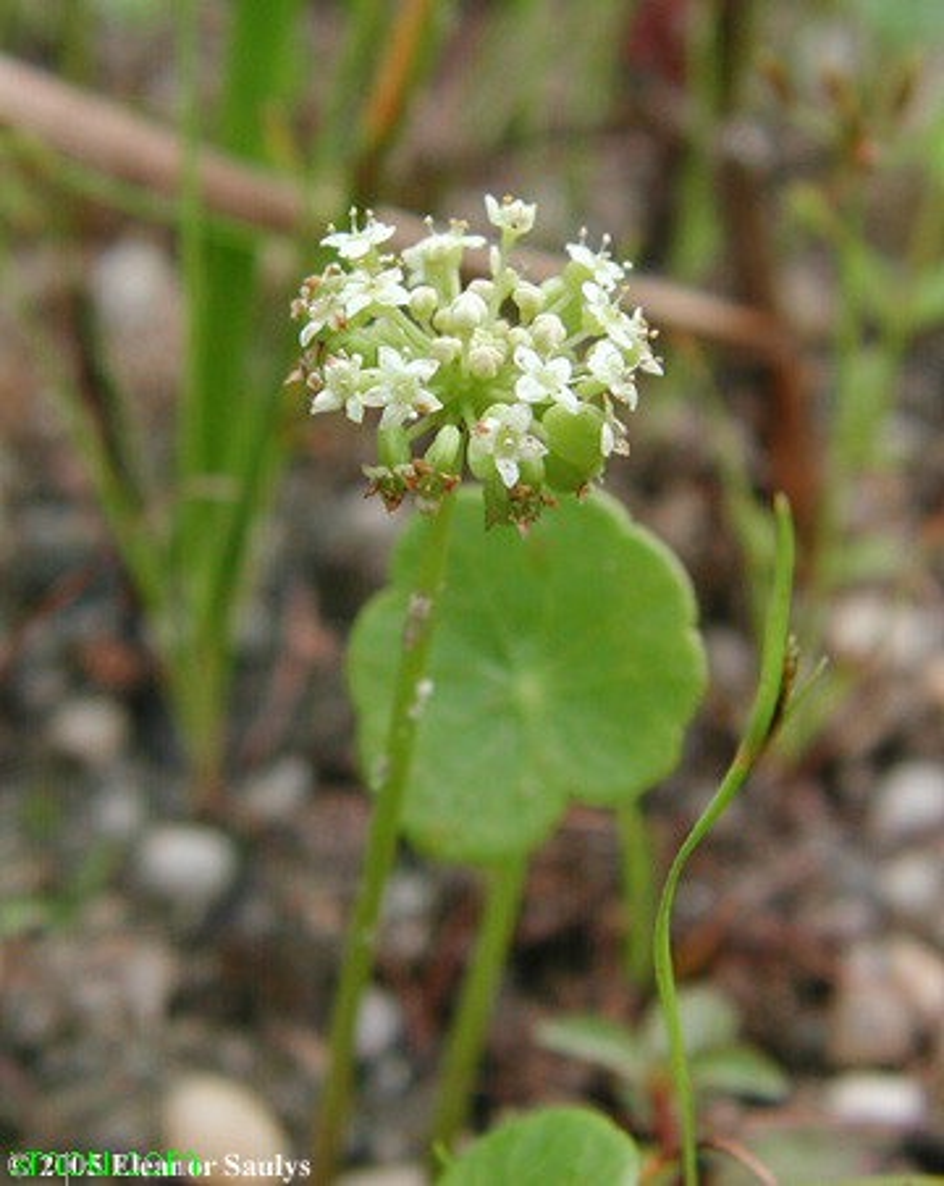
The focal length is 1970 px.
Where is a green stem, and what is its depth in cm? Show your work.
Pixel: (381, 843)
Edge pixels: (318, 1184), (449, 497)
Size in the image = √((449 - 318)² + (1184 - 497)²) = 699 px
Physical size ≈ 4.2 cm
Distance from the camera = focal length × physical size / size in the image = 1970 × 4.2 / 699 = 11.8 cm
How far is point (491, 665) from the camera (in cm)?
13.0
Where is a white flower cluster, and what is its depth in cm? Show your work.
Pixel: (475, 360)
Edge pixels: (295, 303), (633, 408)
Size in the image = √((633 - 295)² + (408 - 303)²) = 354 px
Physical size ≈ 1.9 cm
Distance from the camera = focal length × physical size / size in the image = 1970 × 1.9 / 354 = 10.6 cm
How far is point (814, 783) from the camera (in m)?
0.172
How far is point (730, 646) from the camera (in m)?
0.181
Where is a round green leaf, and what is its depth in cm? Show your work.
Pixel: (533, 675)
Edge pixels: (407, 830), (651, 536)
Size in the image = √((651 - 407)² + (830 - 536)²) = 382 px
Physical size ≈ 2.5 cm
Distance from the camera = focal length × physical size / size in the image = 1970 × 2.5 / 382 = 12.9 cm
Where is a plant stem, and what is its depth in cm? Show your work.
Pixel: (475, 1003)
Edge pixels: (431, 1174), (515, 856)
Size in the image = √((515 - 431)² + (1174 - 856)²) = 329 px
Physical size ≈ 2.2 cm
Distance from the camera = focal length × physical size / size in the image = 1970 × 2.2 / 329 = 13.2 cm
